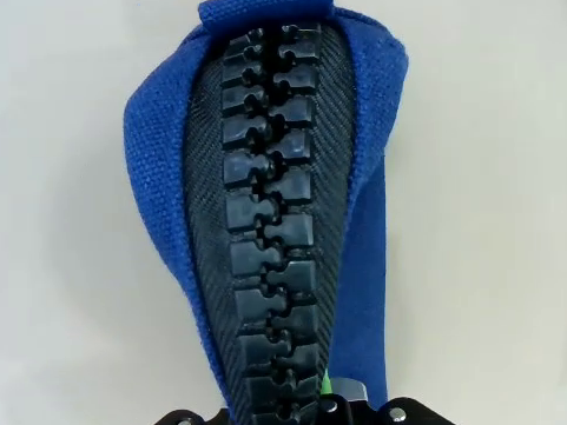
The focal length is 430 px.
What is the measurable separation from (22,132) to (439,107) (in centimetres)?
17.9

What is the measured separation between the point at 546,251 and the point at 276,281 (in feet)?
0.61

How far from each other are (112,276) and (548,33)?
231 mm

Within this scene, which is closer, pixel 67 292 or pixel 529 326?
pixel 67 292

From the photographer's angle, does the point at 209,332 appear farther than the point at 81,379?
No

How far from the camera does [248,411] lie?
0.07 m

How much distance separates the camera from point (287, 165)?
2.86 inches

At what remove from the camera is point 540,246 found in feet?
0.64

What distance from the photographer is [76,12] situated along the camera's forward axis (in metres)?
0.15

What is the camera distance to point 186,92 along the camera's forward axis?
3.04 inches

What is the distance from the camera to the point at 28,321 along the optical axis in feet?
0.62

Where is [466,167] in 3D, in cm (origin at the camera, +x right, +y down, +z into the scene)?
(8.1, -2.1, 17.8)

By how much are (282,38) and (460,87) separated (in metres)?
0.12

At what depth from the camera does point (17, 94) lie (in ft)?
0.51

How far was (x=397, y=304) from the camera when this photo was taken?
19.8 centimetres

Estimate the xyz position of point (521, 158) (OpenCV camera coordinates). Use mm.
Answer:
(111, -27, 178)

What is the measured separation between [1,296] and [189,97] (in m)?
0.18

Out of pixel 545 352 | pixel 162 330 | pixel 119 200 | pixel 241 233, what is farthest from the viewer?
pixel 545 352

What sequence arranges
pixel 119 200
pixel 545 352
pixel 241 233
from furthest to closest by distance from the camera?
1. pixel 545 352
2. pixel 119 200
3. pixel 241 233

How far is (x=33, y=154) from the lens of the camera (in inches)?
6.45

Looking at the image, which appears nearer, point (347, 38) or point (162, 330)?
point (347, 38)

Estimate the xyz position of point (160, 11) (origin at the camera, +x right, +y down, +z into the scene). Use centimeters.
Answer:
(-4.8, -7.9, 15.0)

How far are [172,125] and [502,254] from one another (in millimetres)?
178
